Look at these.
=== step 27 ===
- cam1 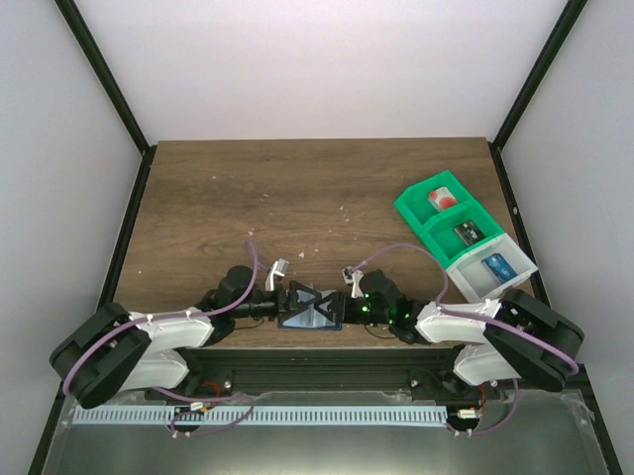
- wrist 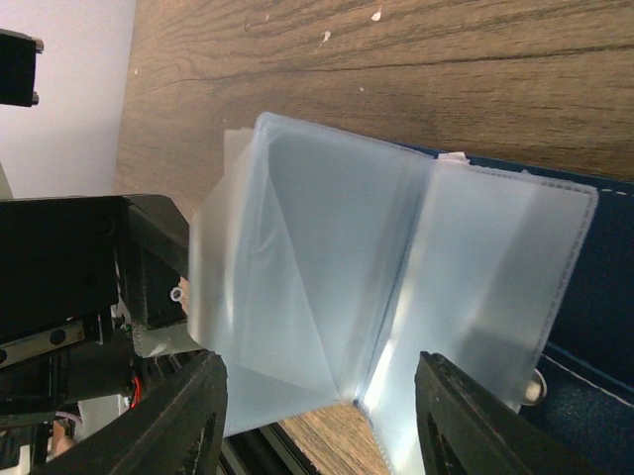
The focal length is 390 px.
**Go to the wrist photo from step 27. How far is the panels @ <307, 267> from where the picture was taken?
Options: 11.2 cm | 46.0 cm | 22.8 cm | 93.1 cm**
11.2 cm

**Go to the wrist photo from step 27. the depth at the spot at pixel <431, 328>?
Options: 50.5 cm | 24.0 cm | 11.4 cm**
11.4 cm

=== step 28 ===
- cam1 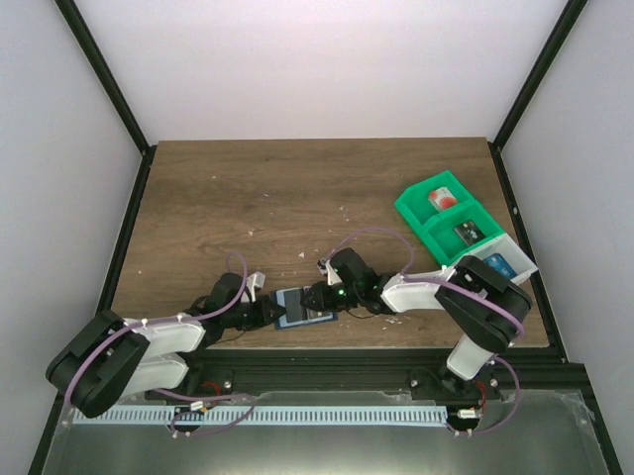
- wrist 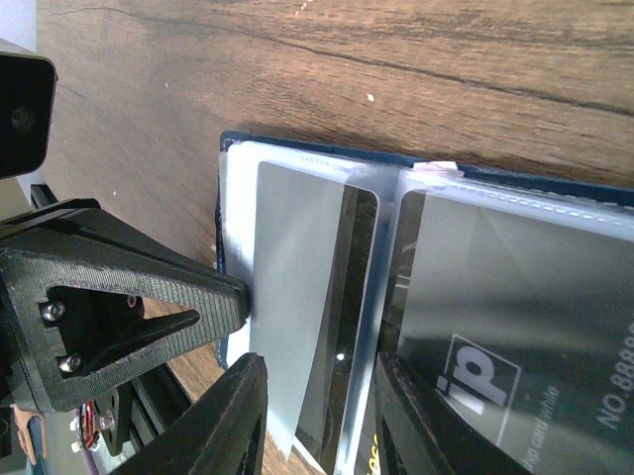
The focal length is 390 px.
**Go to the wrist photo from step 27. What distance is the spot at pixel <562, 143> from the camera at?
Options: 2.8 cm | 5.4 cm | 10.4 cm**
10.4 cm

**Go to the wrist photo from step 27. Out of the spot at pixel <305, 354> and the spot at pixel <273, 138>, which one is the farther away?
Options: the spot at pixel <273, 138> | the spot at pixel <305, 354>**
the spot at pixel <305, 354>

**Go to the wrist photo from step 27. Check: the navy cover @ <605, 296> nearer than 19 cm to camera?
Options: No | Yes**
Yes

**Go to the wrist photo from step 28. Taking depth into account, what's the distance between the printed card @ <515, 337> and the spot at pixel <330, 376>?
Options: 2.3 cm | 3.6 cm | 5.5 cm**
5.5 cm

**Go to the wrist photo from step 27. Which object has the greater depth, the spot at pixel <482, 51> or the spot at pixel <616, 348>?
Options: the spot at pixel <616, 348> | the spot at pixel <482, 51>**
the spot at pixel <482, 51>

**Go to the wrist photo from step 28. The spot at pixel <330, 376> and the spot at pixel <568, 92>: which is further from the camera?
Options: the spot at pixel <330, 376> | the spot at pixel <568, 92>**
the spot at pixel <330, 376>

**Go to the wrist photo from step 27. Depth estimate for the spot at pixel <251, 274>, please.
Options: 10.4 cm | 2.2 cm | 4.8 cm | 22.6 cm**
10.4 cm

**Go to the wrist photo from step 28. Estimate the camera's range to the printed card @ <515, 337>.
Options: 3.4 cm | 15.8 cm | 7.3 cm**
7.3 cm

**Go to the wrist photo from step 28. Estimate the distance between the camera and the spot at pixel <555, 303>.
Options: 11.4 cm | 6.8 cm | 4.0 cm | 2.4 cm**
6.8 cm

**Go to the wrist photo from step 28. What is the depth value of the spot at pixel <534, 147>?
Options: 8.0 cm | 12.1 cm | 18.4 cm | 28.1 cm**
8.0 cm

